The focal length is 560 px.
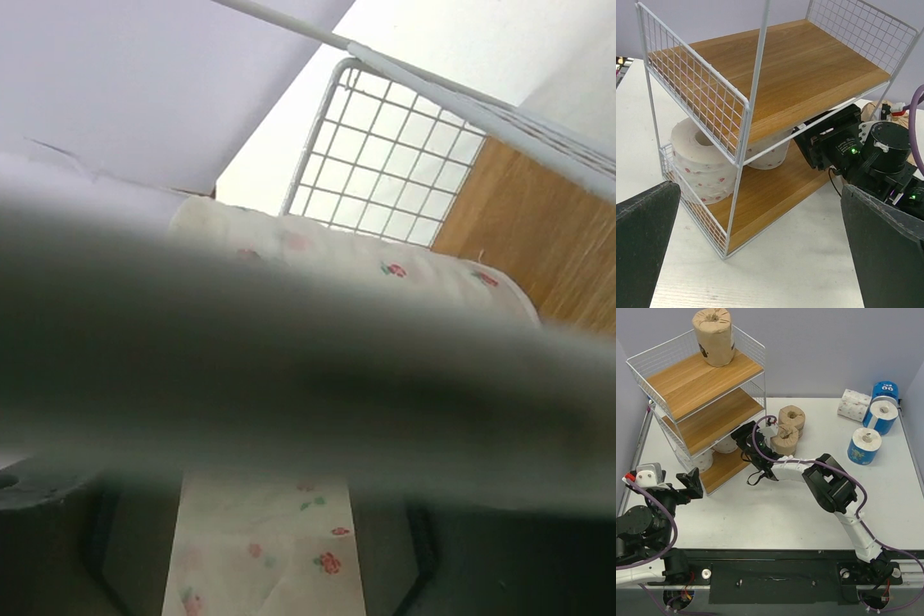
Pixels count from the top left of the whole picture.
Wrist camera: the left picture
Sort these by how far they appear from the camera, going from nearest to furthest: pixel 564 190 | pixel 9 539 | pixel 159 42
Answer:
pixel 9 539 → pixel 564 190 → pixel 159 42

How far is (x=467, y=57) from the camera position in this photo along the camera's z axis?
26.3cm

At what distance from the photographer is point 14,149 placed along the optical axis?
540 mm

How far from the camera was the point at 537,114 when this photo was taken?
220mm

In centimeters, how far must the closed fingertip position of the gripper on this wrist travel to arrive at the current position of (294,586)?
10.7

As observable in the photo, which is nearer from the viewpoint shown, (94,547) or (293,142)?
(94,547)

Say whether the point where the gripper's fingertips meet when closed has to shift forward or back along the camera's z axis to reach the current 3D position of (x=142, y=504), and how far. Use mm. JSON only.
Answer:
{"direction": "back", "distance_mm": 66}

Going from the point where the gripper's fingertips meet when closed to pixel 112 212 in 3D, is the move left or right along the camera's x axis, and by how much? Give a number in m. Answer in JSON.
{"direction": "left", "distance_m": 0.199}

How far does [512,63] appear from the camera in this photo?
23.7 cm

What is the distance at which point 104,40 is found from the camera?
42.9 centimetres

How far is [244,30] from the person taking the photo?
42.8 cm

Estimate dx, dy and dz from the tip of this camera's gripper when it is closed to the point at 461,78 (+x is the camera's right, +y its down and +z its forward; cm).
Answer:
(8.4, -12.6, 11.7)

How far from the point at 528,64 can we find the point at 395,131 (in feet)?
0.263

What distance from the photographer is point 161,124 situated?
20.73 inches

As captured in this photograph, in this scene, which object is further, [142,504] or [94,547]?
[142,504]

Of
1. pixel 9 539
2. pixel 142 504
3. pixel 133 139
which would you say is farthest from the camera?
pixel 133 139

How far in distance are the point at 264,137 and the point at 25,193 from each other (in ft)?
0.838

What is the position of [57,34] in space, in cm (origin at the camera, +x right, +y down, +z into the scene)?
(-19.5, -21.4, 42.1)

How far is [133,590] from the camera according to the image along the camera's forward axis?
3.11 inches

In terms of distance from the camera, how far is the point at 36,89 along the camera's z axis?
47.1cm

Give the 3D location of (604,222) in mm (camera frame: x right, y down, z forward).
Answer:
(91, -26, 175)

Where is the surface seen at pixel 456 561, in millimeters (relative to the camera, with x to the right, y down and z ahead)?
(14, 24, 54)

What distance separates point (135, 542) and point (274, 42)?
1.435ft

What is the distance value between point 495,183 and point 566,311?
6.3 centimetres

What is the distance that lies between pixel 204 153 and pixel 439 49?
1.114 feet

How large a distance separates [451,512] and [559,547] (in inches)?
0.57

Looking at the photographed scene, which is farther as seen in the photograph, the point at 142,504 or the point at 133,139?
the point at 133,139
